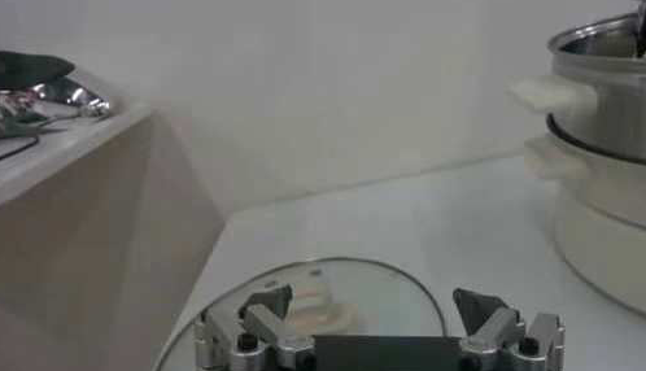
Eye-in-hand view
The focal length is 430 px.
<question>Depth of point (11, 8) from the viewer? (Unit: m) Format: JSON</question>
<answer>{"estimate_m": 0.65}</answer>
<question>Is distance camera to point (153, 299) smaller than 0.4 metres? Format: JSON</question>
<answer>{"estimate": false}</answer>
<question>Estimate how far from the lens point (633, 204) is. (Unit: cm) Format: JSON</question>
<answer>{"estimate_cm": 31}</answer>
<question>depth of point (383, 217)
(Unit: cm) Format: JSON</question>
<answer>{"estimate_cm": 60}</answer>
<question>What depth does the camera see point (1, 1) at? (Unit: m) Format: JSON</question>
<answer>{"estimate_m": 0.65}</answer>
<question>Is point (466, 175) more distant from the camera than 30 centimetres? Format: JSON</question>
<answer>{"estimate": true}</answer>
